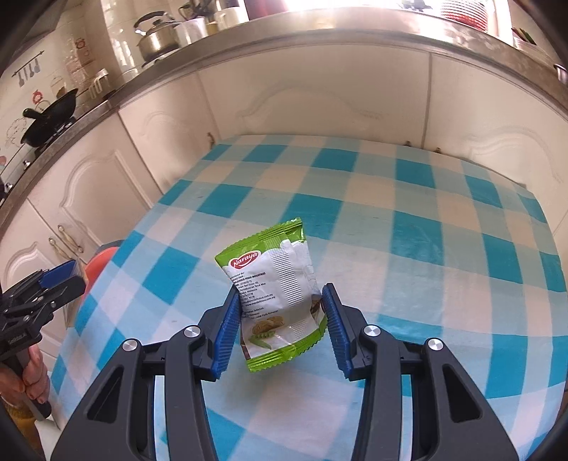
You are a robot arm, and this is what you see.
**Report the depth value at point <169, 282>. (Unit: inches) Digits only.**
7.6

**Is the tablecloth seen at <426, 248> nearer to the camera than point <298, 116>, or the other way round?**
tablecloth seen at <426, 248>

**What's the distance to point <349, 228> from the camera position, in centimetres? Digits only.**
20.1

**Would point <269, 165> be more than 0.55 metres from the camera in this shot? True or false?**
false

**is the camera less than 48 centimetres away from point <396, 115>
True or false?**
true

